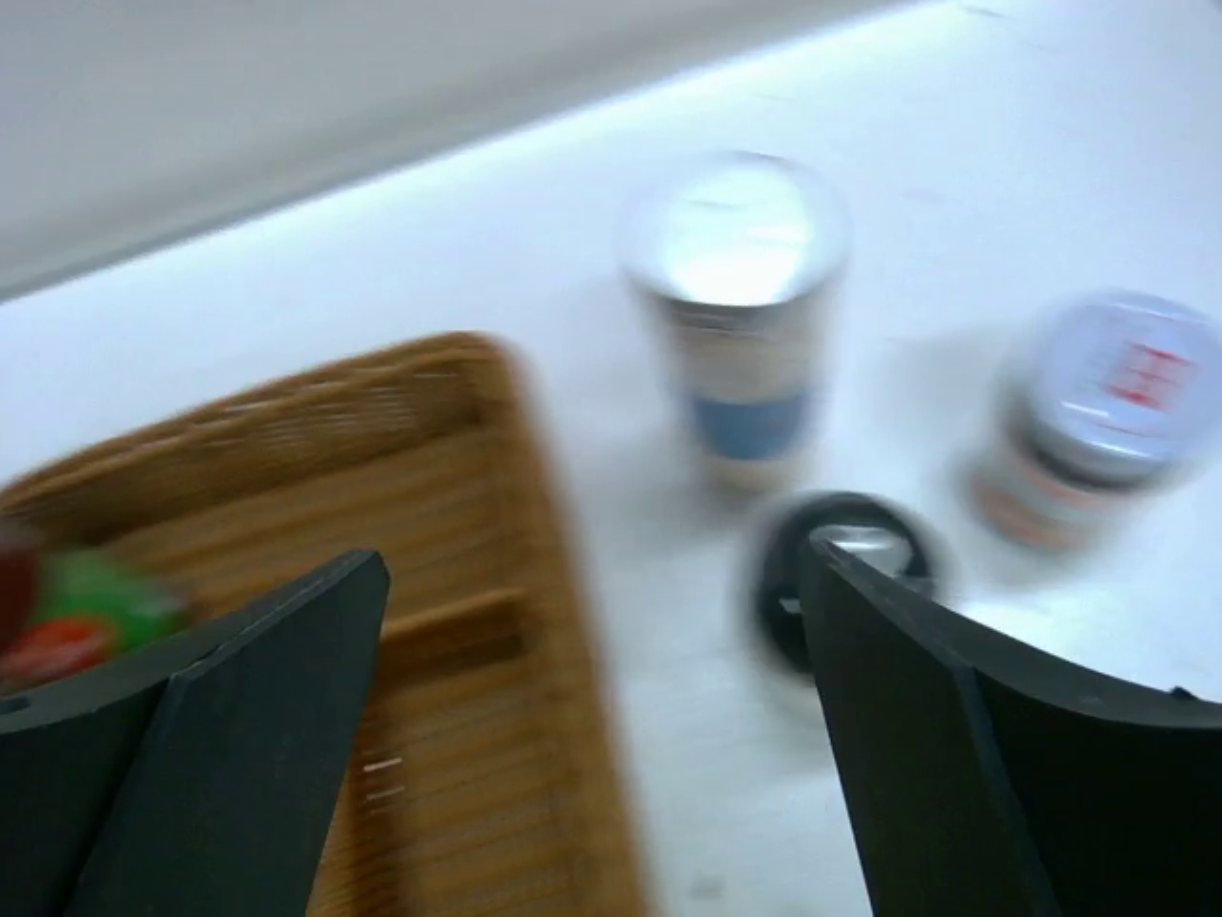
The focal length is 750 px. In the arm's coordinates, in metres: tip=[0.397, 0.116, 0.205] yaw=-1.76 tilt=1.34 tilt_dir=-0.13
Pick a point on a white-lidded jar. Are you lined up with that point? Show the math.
White-lidded jar: at (736, 247)
Spot straight below the gripper: (704, 703)
Offset right in the picture ≈ 0.034 m
Offset up in the picture ≈ 0.103 m
Picture right, in the arm's axes = (cos(yaw), sin(yaw)) = (cos(-1.76), sin(-1.76)) = (-0.188, -0.982)
Picture up, in the arm's axes = (-sin(yaw), cos(yaw)) = (0.982, -0.188)
Move = offset right * picture right + offset up * picture up = 0.034 * (-0.188, -0.982) + 0.103 * (0.982, -0.188) = (0.095, -0.053) m
Target = tip + move = (0.397, 0.116) + (0.095, -0.053) = (0.492, 0.063) m
Distance to move = sqrt(0.095^2 + (-0.053)^2) = 0.109 m
Lined up (within 0.02 m)? 0.109 >= 0.02, so no
